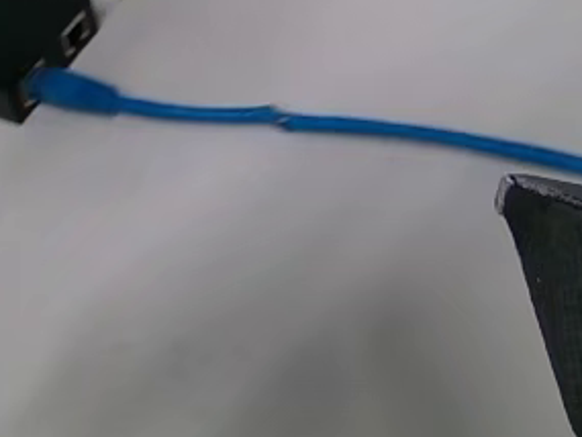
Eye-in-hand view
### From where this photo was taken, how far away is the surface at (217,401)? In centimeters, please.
19.1cm

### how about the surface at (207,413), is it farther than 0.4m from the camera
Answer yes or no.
no

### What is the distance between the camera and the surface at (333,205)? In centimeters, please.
22.5cm

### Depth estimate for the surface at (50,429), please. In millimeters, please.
188mm

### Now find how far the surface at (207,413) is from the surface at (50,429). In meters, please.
0.038m

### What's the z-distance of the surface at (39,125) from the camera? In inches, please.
10.2in

